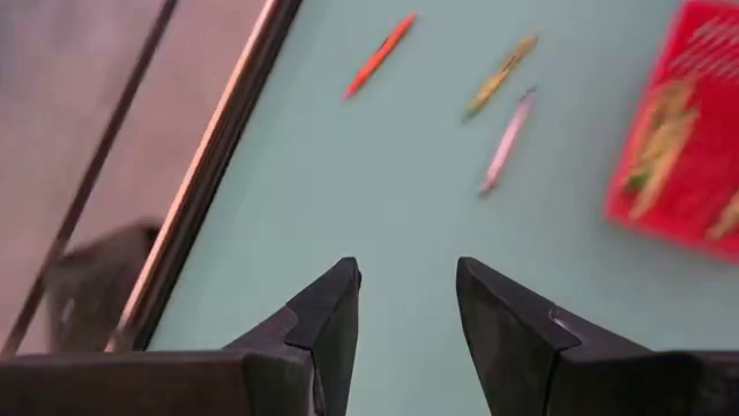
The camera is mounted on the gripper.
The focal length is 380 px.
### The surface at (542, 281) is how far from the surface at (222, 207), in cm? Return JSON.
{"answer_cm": 28.9}

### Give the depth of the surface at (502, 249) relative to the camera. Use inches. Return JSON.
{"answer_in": 11.1}

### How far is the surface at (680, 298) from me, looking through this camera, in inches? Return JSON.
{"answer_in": 9.6}

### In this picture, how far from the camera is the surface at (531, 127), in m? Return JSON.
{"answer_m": 0.298}

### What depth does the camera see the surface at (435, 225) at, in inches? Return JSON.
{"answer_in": 11.8}

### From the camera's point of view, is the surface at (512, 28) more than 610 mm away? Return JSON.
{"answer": false}

